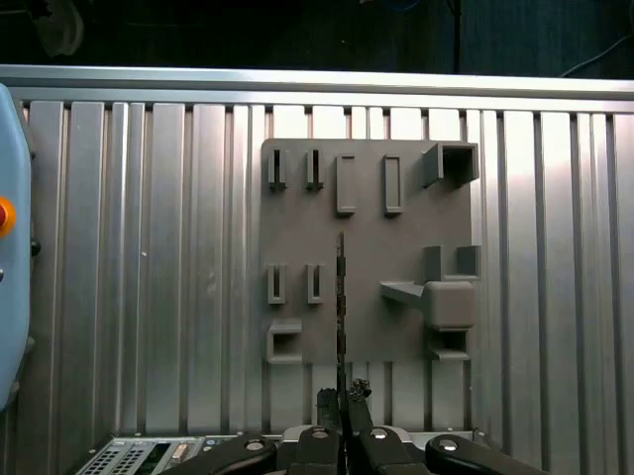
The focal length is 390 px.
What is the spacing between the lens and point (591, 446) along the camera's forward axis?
1.269ft

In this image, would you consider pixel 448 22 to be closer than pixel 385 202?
No

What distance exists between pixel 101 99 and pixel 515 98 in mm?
418

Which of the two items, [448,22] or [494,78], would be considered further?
[448,22]

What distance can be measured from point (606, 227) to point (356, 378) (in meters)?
0.301

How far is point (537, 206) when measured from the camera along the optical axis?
1.309ft

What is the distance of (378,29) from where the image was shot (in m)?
1.199

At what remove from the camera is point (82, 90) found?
381 mm

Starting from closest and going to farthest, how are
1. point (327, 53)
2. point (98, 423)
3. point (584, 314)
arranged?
point (98, 423) < point (584, 314) < point (327, 53)

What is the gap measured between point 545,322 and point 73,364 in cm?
46.1

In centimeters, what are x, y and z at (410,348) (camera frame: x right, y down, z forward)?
(9.2, 10.3, 38.0)

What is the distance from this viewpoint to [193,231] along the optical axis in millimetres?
379

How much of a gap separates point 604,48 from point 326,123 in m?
1.366

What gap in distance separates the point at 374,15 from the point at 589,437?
121.7 cm

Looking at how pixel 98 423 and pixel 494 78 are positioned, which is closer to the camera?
pixel 98 423

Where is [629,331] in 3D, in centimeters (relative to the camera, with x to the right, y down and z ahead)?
(32.0, 9.0, 39.5)

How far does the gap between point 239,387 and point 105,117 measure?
0.974 feet

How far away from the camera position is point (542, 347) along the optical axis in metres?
0.391

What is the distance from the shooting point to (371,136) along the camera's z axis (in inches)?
15.47

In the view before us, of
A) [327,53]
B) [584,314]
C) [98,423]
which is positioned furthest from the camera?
[327,53]

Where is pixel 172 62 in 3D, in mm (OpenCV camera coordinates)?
(-421, -532, 1150)

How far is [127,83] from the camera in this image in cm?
38.6

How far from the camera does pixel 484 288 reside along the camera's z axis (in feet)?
1.284
